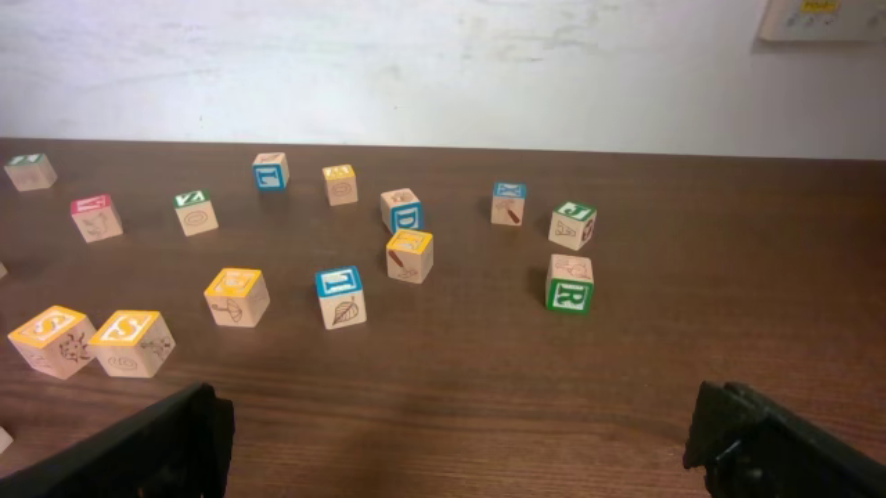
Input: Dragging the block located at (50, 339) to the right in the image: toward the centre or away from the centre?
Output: toward the centre
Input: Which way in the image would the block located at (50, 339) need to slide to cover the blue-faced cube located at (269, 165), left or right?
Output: right
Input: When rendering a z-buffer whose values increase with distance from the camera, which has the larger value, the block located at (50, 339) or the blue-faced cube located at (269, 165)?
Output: the blue-faced cube
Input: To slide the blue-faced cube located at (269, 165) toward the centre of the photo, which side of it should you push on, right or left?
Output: left
